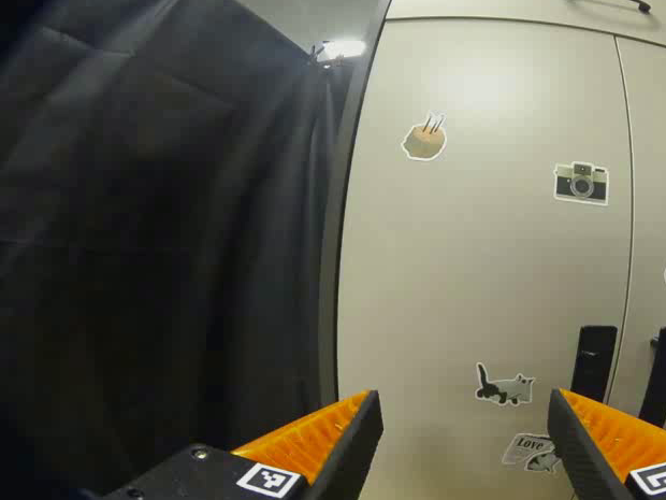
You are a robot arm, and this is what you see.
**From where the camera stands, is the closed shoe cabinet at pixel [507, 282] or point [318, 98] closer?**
the closed shoe cabinet at pixel [507, 282]

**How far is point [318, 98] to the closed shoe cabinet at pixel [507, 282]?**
70 centimeters

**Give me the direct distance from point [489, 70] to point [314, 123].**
55 centimeters

